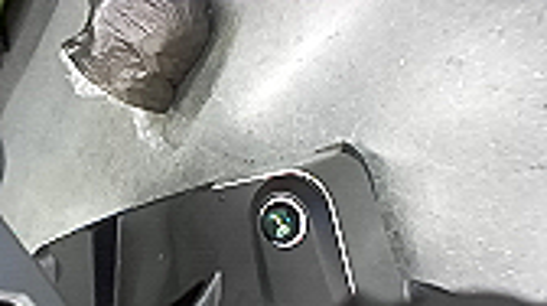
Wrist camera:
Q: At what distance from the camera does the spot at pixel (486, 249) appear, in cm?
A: ~45.7 centimetres
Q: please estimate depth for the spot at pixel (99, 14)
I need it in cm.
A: ~60.3 centimetres
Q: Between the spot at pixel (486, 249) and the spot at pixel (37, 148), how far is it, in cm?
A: ~140.4 centimetres
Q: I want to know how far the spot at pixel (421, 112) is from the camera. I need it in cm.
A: ~50.2 centimetres
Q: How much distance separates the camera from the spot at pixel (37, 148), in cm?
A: ~111.7 centimetres
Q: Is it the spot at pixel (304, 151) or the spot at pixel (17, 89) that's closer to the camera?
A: the spot at pixel (304, 151)
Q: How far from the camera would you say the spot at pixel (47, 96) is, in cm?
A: ~108.5 centimetres
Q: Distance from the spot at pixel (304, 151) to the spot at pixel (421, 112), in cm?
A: ~22.4 centimetres
